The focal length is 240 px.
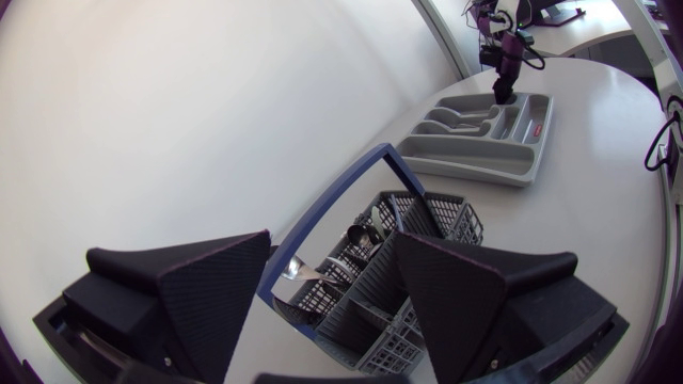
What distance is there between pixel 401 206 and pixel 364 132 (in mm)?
585

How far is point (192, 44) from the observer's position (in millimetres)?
586

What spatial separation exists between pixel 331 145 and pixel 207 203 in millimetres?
451

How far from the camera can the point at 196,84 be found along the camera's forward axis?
613 millimetres

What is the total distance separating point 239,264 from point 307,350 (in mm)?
369

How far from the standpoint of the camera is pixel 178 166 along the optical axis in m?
0.611

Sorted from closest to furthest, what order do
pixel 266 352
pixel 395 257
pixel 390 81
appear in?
pixel 395 257 < pixel 266 352 < pixel 390 81

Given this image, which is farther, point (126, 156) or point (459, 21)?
point (459, 21)

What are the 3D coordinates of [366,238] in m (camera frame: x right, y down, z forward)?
(0.049, 0.090, 0.326)

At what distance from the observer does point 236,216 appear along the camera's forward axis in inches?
27.66

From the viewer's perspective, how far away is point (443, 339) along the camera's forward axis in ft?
0.198

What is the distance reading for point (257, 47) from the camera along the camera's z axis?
26.91 inches

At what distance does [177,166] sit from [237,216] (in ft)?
0.787

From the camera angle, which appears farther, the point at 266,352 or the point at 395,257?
the point at 266,352

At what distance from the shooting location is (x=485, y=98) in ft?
1.700

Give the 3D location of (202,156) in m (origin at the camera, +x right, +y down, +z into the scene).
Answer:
(-0.382, -0.052, 0.643)

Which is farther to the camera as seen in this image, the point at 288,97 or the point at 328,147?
the point at 328,147

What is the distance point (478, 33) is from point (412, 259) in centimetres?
164.4

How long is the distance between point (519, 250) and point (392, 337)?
21.3 centimetres

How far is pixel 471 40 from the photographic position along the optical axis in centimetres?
111.3

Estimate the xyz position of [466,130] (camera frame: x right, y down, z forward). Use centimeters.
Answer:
(31.6, -10.1, 49.7)

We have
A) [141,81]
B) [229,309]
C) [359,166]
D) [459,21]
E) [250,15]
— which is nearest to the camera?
[229,309]

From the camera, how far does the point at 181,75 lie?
23.10 inches
